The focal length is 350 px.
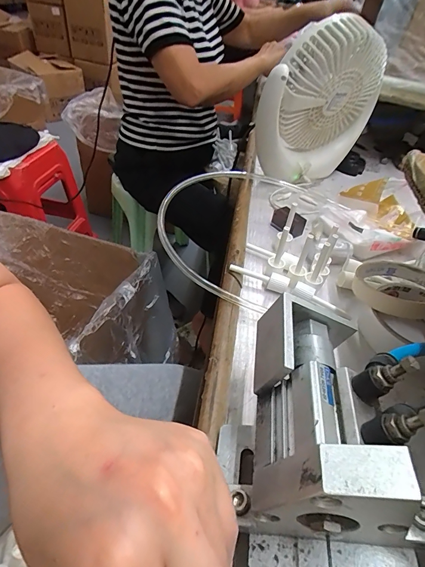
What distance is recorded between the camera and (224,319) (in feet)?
1.078

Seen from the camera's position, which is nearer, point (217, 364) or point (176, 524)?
point (176, 524)

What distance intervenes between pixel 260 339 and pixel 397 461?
0.110 metres

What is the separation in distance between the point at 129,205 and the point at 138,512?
1021 mm

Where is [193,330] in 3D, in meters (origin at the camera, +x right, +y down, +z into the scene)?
(-0.061, 0.150, 1.097)

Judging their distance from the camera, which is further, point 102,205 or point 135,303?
point 102,205

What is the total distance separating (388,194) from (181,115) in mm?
567

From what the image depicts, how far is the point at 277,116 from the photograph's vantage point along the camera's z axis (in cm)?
46.5

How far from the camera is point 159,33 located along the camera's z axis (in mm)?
660

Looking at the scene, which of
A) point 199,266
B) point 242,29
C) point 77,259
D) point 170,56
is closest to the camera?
point 170,56

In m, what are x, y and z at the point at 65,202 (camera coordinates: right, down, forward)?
(-0.601, -0.334, 1.422)

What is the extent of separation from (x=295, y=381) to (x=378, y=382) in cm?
4.2

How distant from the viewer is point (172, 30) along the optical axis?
650 millimetres

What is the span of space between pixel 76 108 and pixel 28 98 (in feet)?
1.180

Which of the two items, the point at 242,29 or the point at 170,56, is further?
the point at 242,29

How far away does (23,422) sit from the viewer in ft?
0.525

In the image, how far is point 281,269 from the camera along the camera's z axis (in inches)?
14.67

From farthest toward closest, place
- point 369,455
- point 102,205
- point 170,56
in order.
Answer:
point 102,205 → point 170,56 → point 369,455

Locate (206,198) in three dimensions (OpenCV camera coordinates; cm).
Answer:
(-1.5, -22.4, 91.4)

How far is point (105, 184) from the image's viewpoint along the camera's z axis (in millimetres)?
1607

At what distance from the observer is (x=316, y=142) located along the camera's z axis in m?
0.549

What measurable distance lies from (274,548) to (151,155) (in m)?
0.859

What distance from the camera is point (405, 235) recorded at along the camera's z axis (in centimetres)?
43.2
